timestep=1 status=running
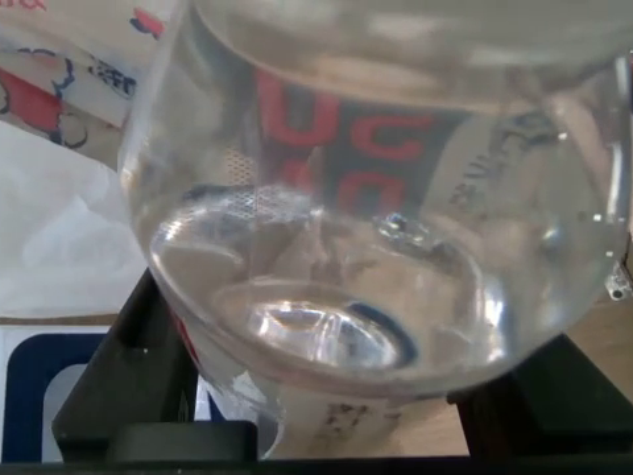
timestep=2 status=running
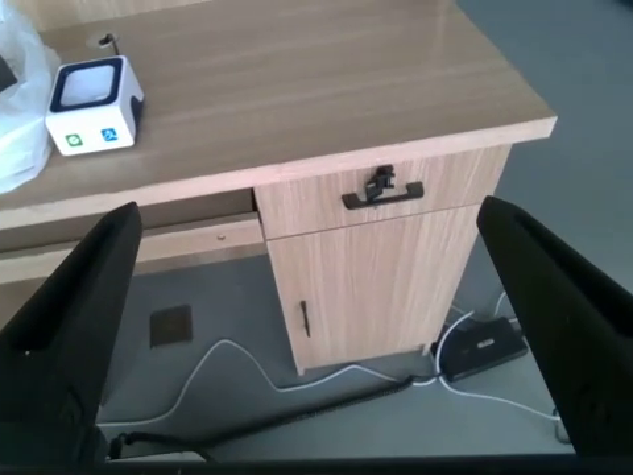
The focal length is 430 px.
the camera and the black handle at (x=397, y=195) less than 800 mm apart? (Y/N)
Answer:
Y
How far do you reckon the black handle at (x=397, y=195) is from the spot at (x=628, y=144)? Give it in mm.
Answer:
About 1470 mm
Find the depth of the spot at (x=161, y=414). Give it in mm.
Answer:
About 1026 mm
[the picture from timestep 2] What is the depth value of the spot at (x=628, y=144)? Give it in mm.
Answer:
About 1628 mm
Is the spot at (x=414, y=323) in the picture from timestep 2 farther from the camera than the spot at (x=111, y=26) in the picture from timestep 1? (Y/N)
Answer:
Y
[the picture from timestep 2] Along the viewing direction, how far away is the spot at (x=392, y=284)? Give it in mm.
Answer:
About 793 mm
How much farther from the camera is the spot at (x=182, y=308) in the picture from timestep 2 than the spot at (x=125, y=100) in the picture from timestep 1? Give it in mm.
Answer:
904 mm
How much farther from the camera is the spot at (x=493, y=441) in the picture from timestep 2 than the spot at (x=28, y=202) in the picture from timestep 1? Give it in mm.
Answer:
871 mm
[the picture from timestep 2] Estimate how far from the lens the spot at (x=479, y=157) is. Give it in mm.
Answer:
About 568 mm
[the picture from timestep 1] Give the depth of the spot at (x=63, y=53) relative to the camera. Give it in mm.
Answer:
About 248 mm
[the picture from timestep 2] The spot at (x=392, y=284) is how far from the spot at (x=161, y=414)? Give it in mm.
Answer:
About 665 mm
